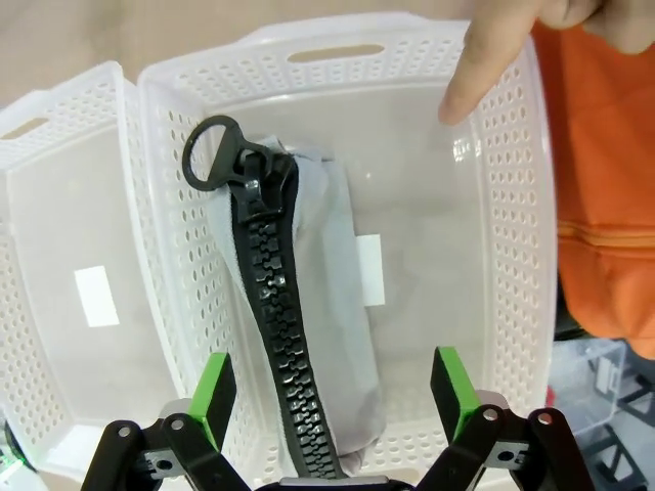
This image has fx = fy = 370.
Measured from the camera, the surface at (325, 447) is 0.178 m away.
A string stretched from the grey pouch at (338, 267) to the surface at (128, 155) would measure 0.150 m.
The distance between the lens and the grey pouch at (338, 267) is 0.252 m.
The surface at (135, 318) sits 0.266 m from the camera.
